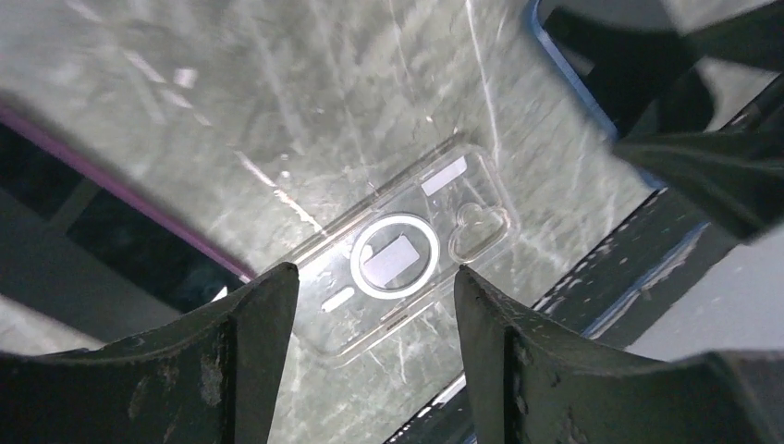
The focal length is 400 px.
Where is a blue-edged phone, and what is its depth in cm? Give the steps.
Location: (613, 45)
Edges: (575, 93), (673, 26)
Span in the image = sqrt((673 - 575)**2 + (93 - 26)**2) = 119 px
Real span ~ 7.1 cm
Distance = focal length * real span / span in the image = 400 * 7.1 / 119 = 23.9 cm
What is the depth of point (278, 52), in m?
0.181
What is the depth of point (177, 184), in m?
0.187
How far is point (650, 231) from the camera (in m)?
0.307
